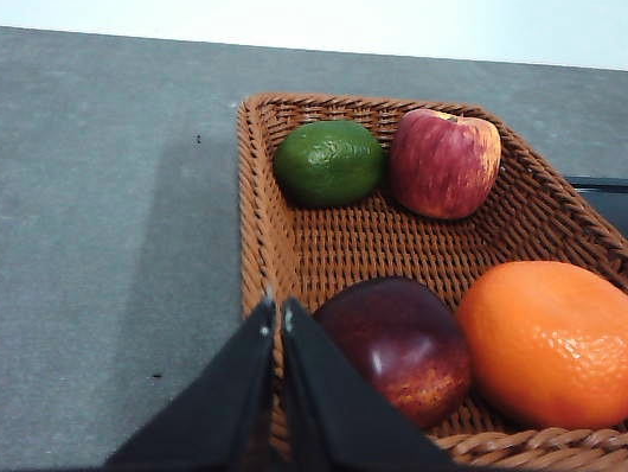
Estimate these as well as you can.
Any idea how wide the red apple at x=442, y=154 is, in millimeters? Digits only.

67

